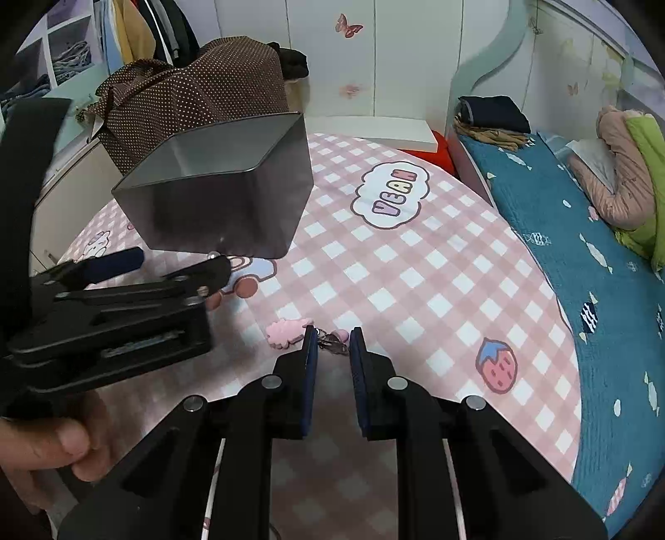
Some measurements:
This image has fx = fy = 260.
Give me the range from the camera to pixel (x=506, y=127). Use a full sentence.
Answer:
Pixel (x=506, y=127) lies at roughly 76.5 cm from the camera.
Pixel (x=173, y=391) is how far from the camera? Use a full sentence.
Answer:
From the viewpoint of this photo, pixel (x=173, y=391) is 11.5 cm away.
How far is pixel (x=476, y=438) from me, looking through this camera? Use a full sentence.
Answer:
Pixel (x=476, y=438) appears at a camera distance of 4.8 cm.
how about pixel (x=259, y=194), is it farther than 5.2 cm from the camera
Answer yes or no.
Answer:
yes
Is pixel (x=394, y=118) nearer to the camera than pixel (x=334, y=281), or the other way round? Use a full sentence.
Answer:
Between pixel (x=334, y=281) and pixel (x=394, y=118), the one more in the foreground is pixel (x=334, y=281).
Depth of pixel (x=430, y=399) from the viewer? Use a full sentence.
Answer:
In camera coordinates, pixel (x=430, y=399) has a depth of 6.5 cm.
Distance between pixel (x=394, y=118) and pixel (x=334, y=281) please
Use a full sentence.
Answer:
In the real scene, pixel (x=394, y=118) and pixel (x=334, y=281) are separated by 123.6 cm, point to point.
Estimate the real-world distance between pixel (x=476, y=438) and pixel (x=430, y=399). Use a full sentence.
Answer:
Measured in 3D, the distance from pixel (x=476, y=438) to pixel (x=430, y=399) is 2.0 cm.
